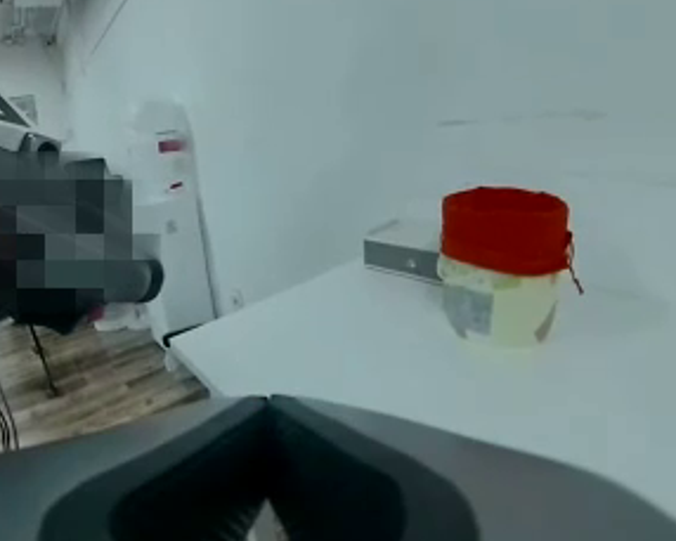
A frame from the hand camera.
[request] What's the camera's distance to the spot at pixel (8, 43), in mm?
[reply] 2764 mm.
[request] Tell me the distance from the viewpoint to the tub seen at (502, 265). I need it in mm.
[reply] 460 mm.
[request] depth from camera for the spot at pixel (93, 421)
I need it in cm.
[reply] 121.0 cm.
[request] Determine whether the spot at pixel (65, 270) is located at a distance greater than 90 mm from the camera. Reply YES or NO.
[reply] YES.
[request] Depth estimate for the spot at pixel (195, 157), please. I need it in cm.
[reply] 152.2 cm.
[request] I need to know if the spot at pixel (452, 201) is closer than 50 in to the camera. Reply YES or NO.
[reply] YES.
